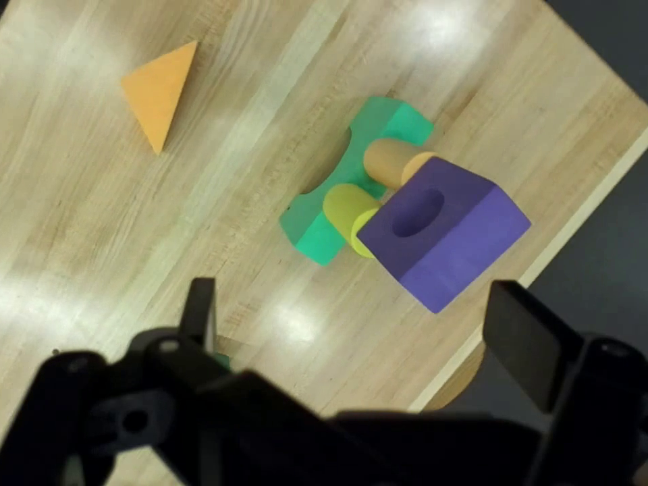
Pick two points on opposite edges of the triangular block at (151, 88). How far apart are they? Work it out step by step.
Actual size ~ 4.8 cm
Endpoints: (122, 79), (180, 98)
Apparent size = sqrt((180 - 122)**2 + (98 - 79)**2) = 61 px
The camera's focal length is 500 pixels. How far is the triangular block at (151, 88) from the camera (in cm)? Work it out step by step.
Depth = focal length * actual size / apparent size = 500 * 4.8 / 61 = 39.3 cm
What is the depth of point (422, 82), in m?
0.483
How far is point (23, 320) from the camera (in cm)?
50.0
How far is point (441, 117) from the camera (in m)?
0.497
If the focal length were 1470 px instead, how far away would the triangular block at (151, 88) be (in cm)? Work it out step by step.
Depth = focal length * actual size / apparent size = 1470 * 4.8 / 61 = 115.7 cm
